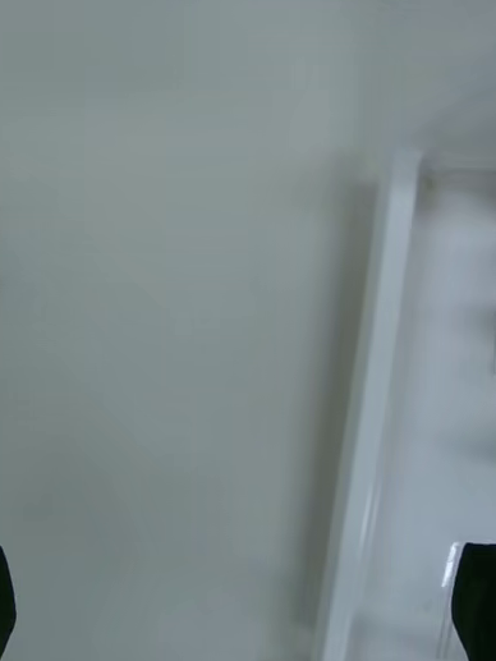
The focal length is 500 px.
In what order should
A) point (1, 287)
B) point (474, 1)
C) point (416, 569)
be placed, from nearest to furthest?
point (474, 1)
point (416, 569)
point (1, 287)

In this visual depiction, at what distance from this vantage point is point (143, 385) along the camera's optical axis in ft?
1.066

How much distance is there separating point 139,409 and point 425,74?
25.8 centimetres

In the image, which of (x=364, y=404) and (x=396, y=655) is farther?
(x=396, y=655)

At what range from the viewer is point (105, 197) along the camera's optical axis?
30.8 centimetres

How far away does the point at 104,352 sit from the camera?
0.326 m

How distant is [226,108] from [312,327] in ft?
0.451

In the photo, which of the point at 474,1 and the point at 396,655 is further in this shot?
the point at 396,655

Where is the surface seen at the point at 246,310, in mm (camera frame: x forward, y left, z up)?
(304, 1, 13)

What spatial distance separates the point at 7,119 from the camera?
12.26 inches

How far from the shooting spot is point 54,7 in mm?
293

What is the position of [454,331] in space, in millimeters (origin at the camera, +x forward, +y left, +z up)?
(275, -110, 0)

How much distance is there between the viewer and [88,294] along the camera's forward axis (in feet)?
1.054

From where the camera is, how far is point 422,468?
291mm

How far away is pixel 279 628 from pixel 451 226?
0.275 metres

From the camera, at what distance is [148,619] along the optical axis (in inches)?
13.98

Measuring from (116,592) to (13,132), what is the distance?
0.323 meters

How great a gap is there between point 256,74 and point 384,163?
0.088 metres

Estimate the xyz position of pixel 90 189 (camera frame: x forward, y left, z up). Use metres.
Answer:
(0.309, 0.100, 0.089)

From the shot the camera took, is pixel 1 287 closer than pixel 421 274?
No

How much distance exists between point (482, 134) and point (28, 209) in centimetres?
27.2

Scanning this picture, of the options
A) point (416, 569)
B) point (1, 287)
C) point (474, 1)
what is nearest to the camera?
point (474, 1)

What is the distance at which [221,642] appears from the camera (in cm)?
34.7
